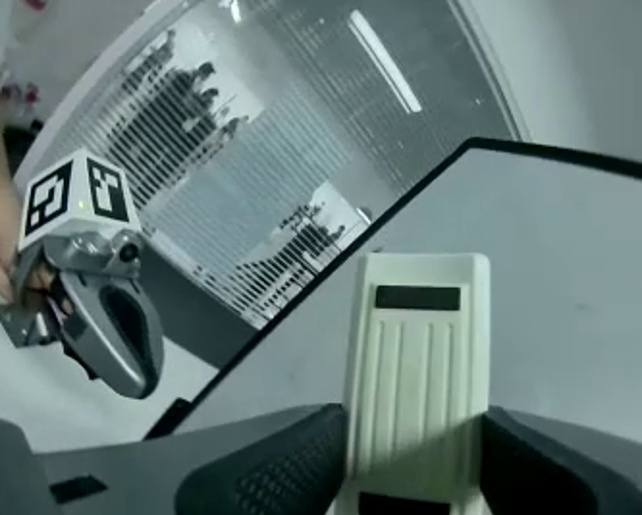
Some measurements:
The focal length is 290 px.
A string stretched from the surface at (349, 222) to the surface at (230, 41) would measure 70.4 centimeters.
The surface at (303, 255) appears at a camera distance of 108.3 centimeters.
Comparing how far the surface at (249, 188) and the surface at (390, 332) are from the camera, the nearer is the surface at (390, 332).
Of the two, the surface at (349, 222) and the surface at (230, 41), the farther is the surface at (349, 222).
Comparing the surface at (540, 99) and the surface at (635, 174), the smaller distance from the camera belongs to the surface at (635, 174).
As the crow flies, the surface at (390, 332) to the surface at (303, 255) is 99.2 centimeters.
